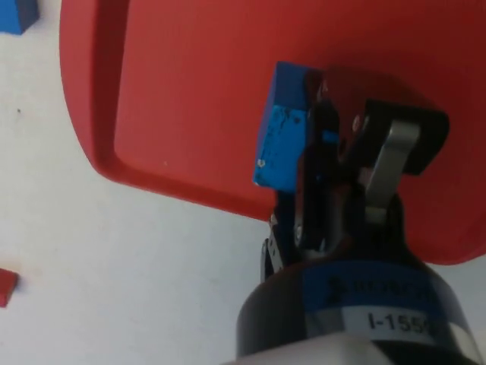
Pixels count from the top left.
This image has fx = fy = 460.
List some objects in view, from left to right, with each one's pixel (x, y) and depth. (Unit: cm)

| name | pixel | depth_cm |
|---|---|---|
| red block | [8, 280] | 51.2 |
| red tray | [165, 96] | 35.9 |

